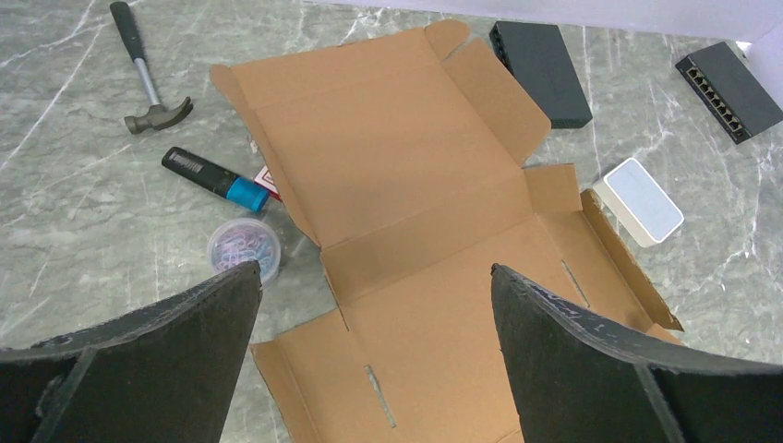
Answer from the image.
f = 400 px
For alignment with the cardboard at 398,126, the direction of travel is right.
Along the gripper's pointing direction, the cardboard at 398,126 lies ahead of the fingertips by 30 cm.
